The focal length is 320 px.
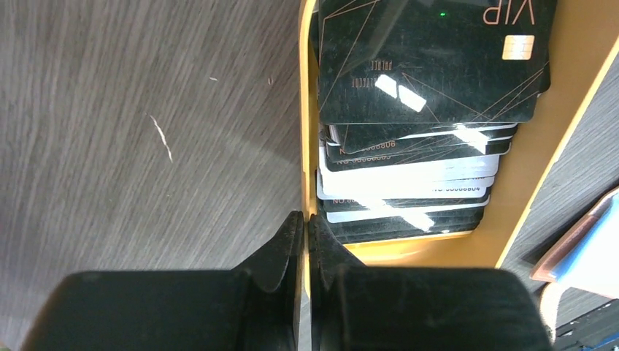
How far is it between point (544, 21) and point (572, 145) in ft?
0.314

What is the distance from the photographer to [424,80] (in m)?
0.117

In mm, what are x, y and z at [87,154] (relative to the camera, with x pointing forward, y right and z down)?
(157, -112, -12)

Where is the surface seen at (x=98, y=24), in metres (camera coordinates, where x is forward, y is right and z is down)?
(0.124, -0.084, -0.061)

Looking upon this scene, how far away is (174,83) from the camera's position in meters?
0.140

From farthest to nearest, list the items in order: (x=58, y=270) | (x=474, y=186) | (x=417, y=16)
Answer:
(x=58, y=270) → (x=474, y=186) → (x=417, y=16)

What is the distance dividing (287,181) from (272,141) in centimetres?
2.7

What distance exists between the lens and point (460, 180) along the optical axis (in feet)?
0.491

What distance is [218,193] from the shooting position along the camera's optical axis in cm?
17.7

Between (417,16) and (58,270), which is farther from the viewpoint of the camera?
(58,270)

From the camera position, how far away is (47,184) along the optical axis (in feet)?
0.546

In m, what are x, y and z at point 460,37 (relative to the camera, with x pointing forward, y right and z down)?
(0.111, 0.054, -0.049)

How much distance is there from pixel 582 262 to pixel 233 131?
0.770ft

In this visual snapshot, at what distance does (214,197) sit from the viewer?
178 millimetres

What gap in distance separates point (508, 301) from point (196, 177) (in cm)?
16.0

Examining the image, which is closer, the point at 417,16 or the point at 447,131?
the point at 417,16

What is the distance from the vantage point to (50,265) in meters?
0.203

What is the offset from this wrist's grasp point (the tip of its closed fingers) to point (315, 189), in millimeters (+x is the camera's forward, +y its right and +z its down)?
(2, 5, -12)

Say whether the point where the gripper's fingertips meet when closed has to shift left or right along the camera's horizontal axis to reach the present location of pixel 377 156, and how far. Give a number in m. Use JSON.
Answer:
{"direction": "right", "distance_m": 0.032}

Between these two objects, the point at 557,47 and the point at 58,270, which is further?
the point at 58,270

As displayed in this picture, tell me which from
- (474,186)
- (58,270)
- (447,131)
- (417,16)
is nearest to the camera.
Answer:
(417,16)

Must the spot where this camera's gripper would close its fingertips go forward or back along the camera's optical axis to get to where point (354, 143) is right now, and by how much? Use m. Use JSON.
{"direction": "back", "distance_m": 0.018}

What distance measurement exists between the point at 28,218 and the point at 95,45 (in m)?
0.118

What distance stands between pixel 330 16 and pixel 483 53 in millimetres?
57

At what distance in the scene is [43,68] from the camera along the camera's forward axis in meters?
0.132

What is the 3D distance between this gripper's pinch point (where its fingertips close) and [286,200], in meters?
0.036

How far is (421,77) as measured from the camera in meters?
0.116
